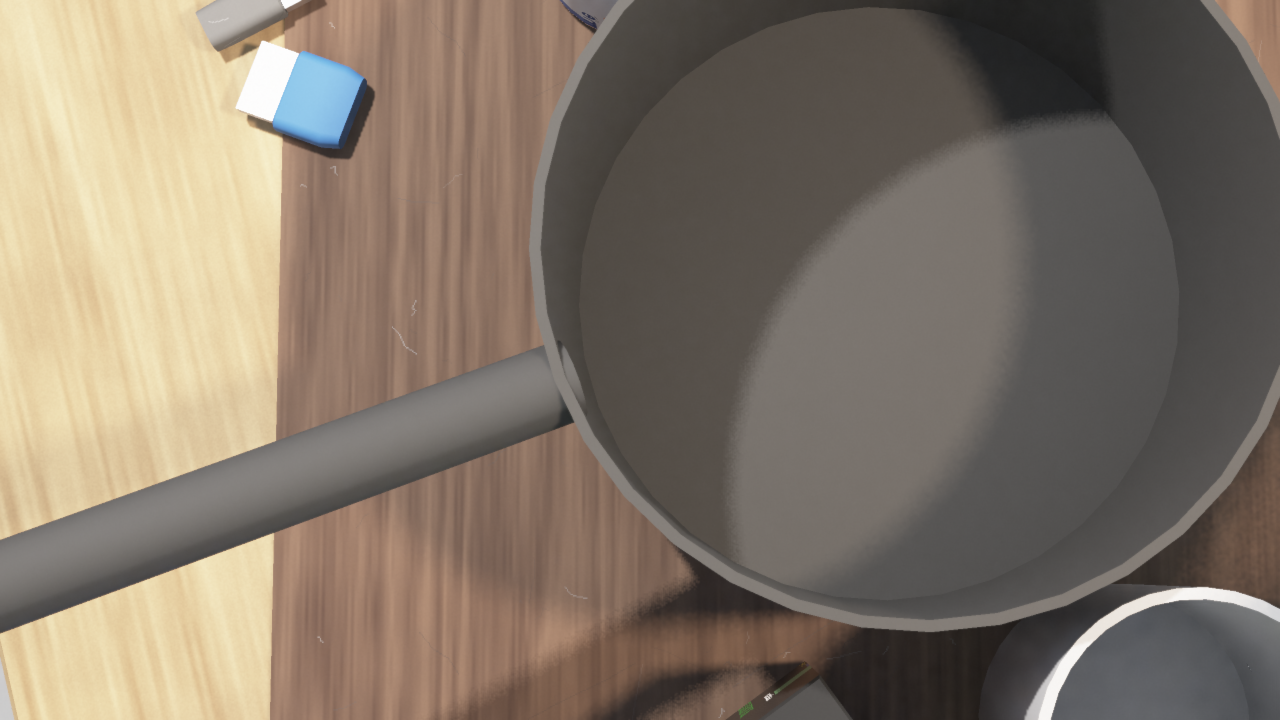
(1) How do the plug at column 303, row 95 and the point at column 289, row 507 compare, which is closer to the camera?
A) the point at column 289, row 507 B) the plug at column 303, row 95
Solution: A
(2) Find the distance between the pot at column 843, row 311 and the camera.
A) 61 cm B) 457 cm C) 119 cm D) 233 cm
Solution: A
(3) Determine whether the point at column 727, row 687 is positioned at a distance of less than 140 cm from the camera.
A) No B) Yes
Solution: B
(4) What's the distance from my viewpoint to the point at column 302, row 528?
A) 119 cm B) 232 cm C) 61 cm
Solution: C
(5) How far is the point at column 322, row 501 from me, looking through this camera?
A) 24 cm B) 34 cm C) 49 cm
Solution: C
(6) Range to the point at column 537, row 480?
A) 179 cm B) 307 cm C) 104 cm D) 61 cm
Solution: D
